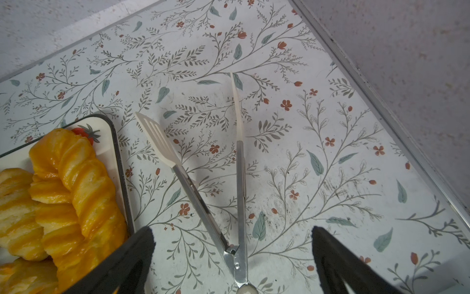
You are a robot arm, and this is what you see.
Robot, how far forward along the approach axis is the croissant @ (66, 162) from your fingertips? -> 0.132 meters
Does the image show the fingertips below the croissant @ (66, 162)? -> yes
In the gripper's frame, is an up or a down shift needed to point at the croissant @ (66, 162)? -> down
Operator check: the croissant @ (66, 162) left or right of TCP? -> left
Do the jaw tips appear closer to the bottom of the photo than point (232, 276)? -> no
